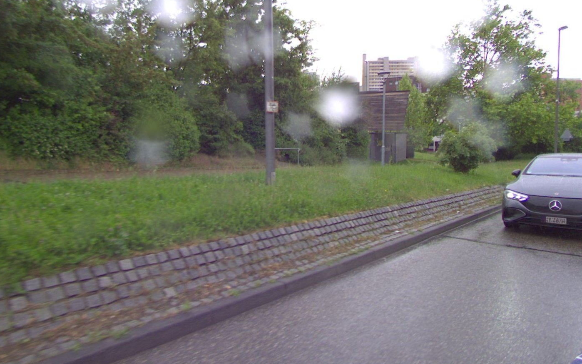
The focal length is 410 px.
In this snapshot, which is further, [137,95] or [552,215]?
[137,95]

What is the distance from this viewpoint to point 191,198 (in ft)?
18.2

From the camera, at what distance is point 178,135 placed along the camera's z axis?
1394 cm

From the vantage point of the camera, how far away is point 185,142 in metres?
14.2

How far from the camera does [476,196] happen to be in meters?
11.6

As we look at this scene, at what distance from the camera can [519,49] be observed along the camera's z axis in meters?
36.0

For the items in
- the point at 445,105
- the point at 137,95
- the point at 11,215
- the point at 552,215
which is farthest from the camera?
the point at 445,105

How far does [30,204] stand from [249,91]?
1995cm

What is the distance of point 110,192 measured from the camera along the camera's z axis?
5314mm

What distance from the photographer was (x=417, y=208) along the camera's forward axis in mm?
8580

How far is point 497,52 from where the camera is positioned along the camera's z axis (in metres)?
40.0

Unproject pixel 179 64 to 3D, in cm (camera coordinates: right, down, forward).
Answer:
(-522, -528, 1872)

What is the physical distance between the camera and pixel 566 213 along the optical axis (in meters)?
7.70

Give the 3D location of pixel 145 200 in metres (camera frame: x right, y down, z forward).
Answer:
(-1.82, 0.23, 5.05)

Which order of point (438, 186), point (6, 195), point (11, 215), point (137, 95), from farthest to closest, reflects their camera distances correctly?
point (137, 95)
point (438, 186)
point (6, 195)
point (11, 215)

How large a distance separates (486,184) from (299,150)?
33.9 ft

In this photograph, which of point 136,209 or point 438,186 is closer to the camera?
point 136,209

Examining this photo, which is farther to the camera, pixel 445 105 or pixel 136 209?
pixel 445 105

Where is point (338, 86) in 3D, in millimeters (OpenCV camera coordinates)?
(3655, -7198, 32207)

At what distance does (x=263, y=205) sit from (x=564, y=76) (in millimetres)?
40172

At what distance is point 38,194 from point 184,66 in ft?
52.1

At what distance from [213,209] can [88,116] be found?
7.71 metres

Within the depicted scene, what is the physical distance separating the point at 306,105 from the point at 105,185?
22.3m
